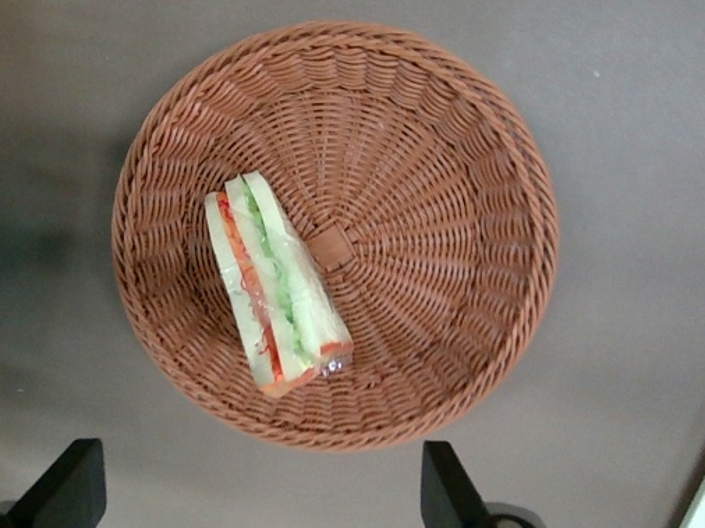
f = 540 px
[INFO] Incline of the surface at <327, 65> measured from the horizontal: 61°
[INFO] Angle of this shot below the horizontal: 74°
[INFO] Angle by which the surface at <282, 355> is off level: 37°
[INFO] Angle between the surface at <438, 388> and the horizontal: 63°
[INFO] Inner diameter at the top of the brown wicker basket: 27 cm
